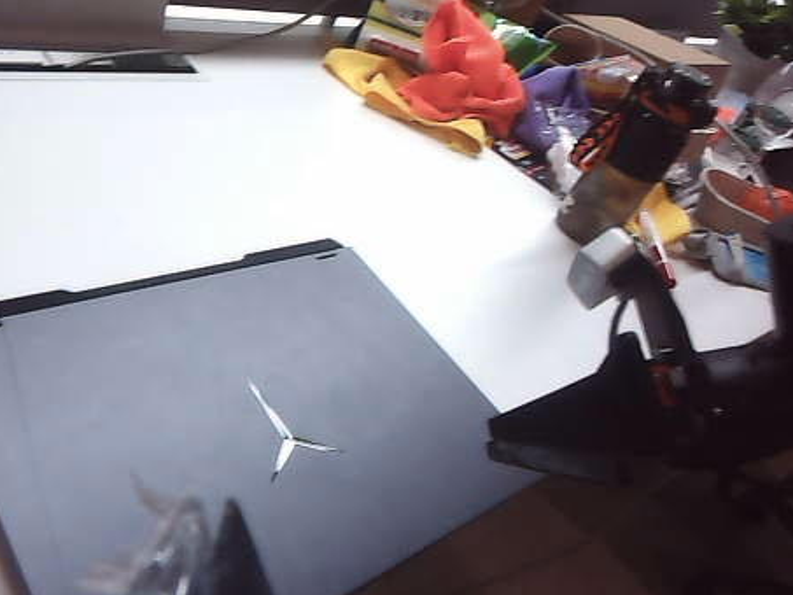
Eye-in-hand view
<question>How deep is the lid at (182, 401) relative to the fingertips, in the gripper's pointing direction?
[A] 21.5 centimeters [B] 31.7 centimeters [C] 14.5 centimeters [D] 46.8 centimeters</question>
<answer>B</answer>
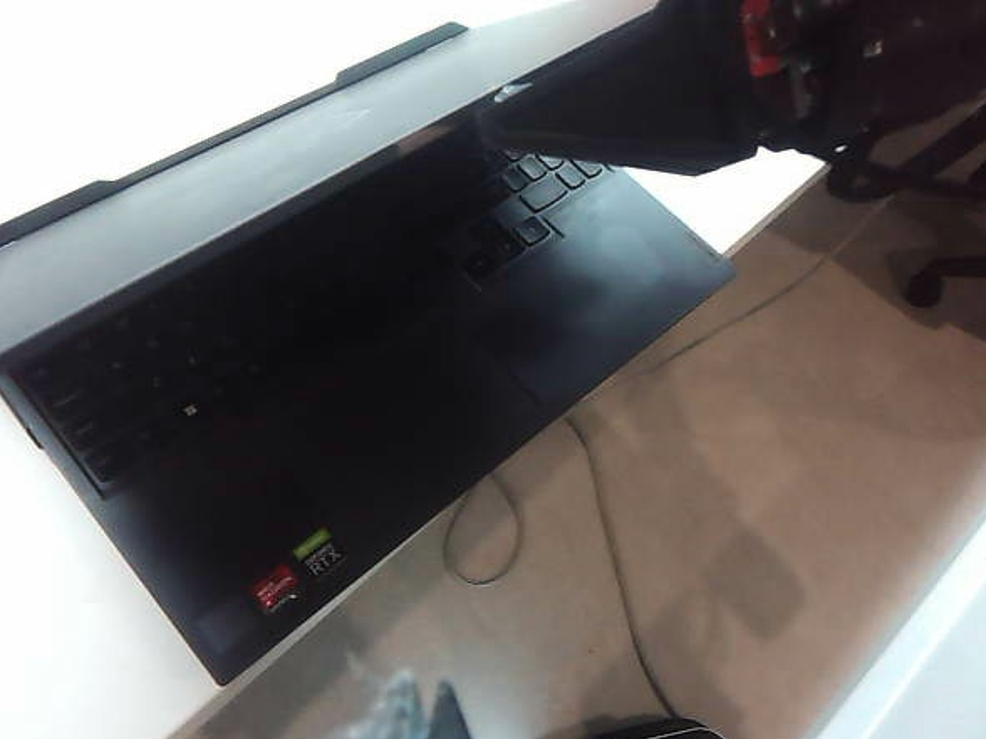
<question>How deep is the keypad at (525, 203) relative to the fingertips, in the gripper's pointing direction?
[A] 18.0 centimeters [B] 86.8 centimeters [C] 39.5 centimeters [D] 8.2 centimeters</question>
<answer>C</answer>
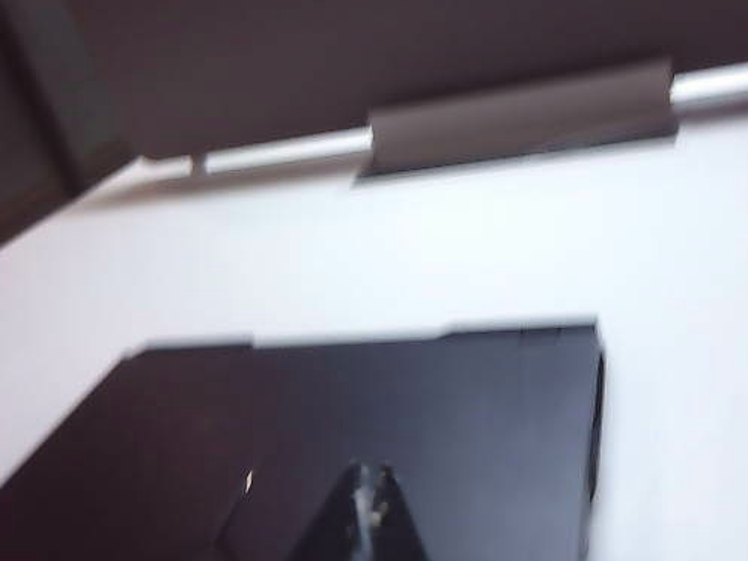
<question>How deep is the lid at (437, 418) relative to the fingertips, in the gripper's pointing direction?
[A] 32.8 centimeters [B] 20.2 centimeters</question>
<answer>B</answer>
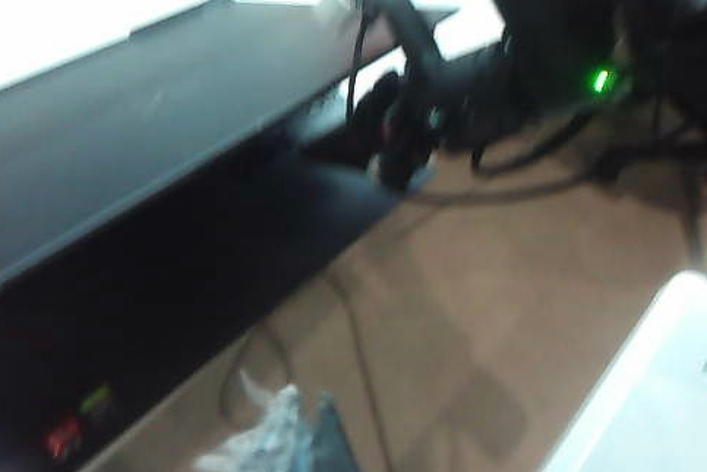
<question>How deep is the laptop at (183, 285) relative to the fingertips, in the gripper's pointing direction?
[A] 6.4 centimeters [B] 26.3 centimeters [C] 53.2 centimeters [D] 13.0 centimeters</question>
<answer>B</answer>
